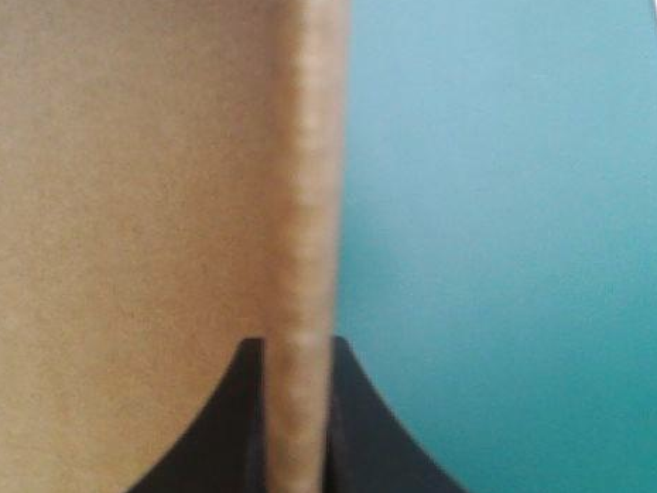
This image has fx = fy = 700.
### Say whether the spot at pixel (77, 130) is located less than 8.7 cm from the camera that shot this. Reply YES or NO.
NO.

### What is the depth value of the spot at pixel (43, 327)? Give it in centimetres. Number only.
16.3

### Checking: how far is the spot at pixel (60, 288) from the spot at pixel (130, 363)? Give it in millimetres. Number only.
25

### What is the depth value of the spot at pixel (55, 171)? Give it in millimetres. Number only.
152

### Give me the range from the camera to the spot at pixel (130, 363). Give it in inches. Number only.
6.6

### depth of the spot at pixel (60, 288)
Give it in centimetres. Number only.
16.0

